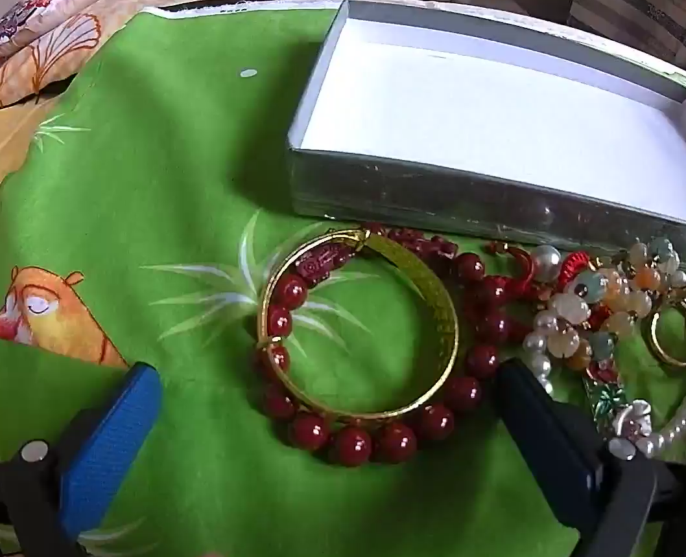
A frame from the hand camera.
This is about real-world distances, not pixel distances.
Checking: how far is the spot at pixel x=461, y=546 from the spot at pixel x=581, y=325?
3.0 inches
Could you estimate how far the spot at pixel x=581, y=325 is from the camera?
4.4 inches
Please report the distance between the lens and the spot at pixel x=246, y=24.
10.2 inches
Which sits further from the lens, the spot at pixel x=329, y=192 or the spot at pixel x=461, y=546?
the spot at pixel x=329, y=192
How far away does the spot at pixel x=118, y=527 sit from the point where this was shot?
3.4 inches
